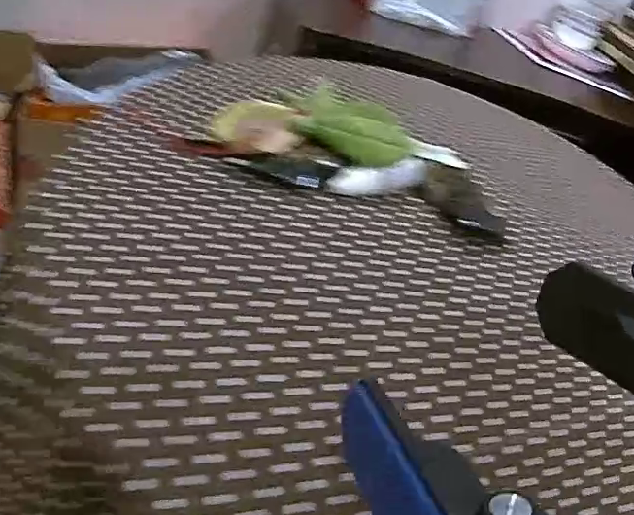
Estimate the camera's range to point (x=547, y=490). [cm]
21.9cm

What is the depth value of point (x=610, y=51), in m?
1.219m

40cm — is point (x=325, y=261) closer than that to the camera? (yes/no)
Yes

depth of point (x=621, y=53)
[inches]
46.3in

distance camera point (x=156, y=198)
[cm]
29.1cm

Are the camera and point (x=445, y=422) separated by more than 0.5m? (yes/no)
No

